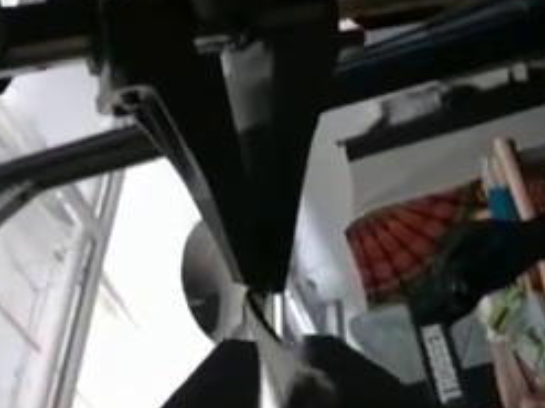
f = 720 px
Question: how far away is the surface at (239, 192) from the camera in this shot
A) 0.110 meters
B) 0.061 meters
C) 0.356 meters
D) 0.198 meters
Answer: D) 0.198 meters

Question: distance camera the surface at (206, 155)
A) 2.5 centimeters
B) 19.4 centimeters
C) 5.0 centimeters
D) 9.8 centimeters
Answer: B) 19.4 centimeters

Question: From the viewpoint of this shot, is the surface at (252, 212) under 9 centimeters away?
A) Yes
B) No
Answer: B) No

